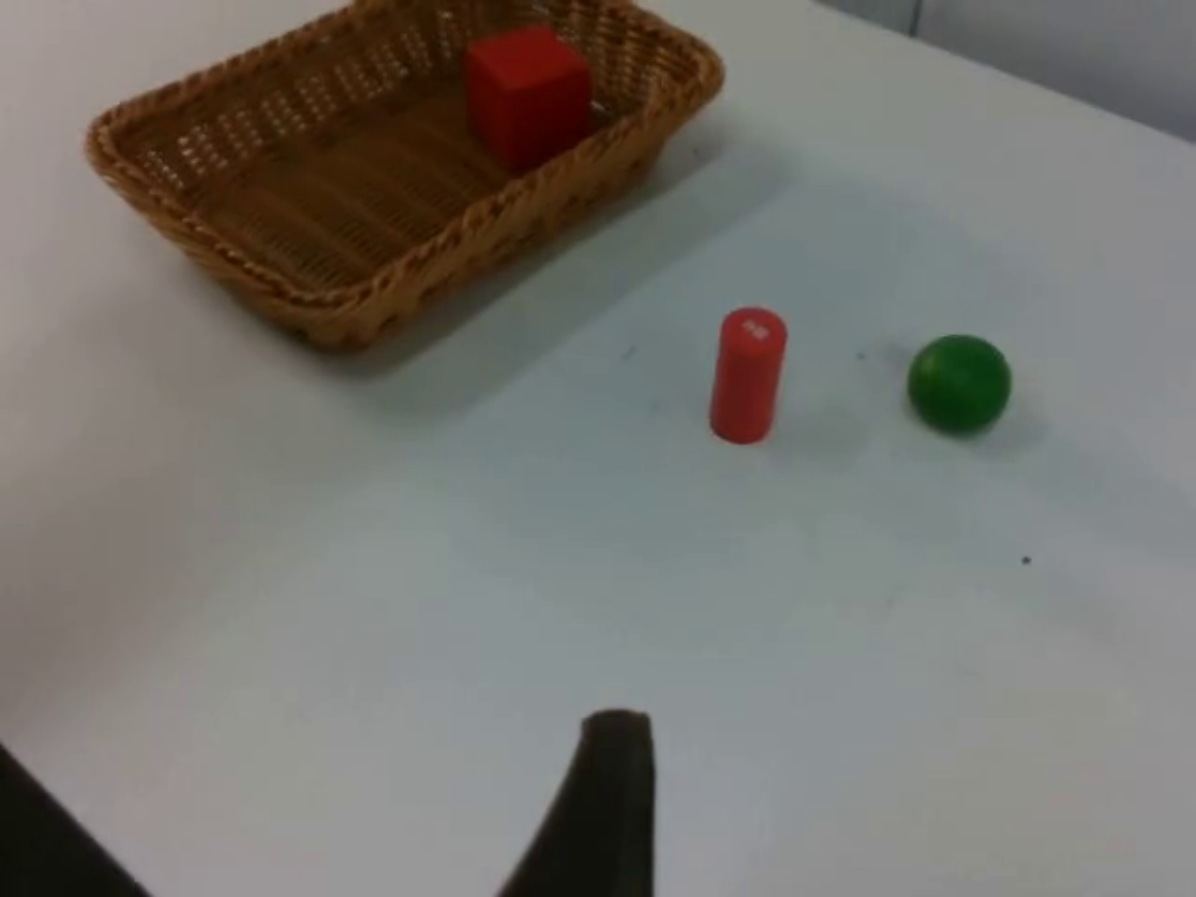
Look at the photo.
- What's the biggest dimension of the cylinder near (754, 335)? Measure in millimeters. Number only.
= 65
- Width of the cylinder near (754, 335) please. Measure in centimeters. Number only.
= 2.7
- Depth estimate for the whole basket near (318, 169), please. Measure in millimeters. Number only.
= 638
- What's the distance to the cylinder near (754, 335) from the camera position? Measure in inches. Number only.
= 19.1
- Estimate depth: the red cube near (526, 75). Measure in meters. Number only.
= 0.603
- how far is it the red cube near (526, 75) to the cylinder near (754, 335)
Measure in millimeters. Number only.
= 219
